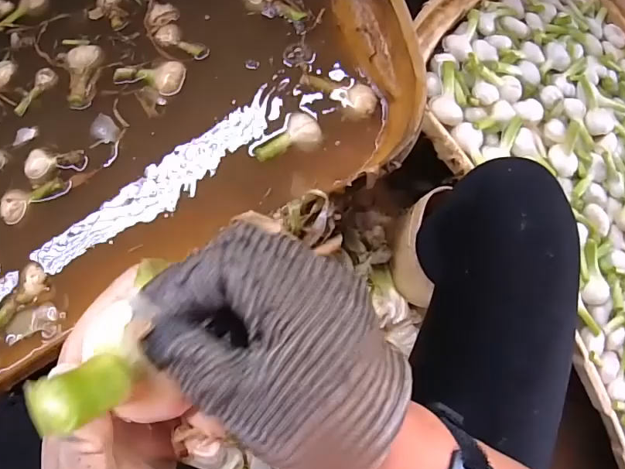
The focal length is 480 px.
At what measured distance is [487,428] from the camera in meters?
0.345

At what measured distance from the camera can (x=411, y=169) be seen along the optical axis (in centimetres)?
94.1

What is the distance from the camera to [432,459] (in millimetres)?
201

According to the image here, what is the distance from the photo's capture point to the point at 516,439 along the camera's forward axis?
35.4 centimetres

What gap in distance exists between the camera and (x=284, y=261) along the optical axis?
0.181 meters

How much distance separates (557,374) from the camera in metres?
0.363

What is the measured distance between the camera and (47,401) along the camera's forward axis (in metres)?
0.134

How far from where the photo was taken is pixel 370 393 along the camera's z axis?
175 millimetres
